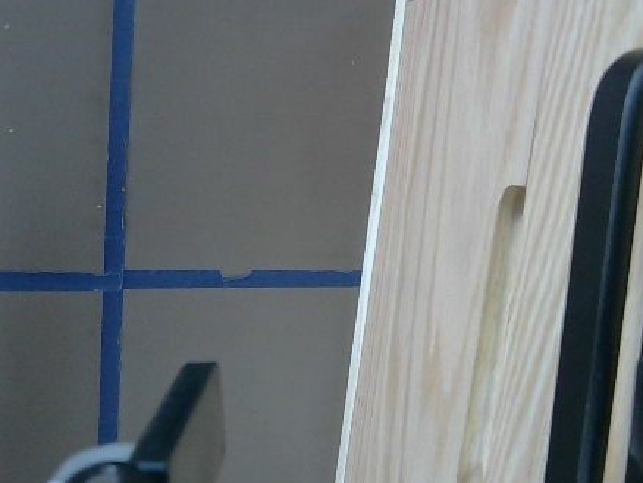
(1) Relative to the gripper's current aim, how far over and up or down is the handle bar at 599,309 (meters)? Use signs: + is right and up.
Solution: (0.04, 0.02)
